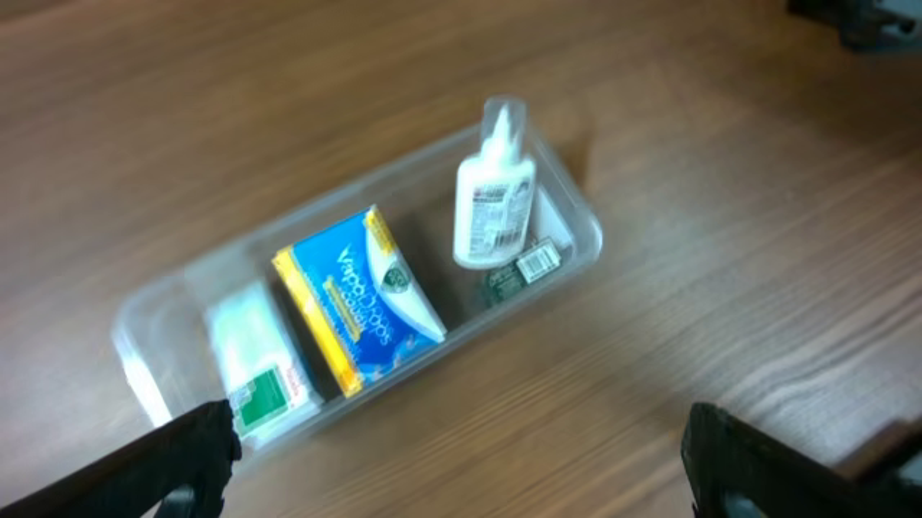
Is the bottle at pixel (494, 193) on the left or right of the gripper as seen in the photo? right
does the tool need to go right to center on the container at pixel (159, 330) no
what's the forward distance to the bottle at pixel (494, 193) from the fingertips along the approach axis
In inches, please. roughly 10.6in
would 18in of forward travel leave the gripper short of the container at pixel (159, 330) no
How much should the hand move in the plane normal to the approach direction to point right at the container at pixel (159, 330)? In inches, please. 8.1in to the left and 4.3in down
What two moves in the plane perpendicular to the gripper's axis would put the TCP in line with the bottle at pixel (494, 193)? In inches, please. 0.9in to the right and 1.5in down
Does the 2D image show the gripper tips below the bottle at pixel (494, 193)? yes
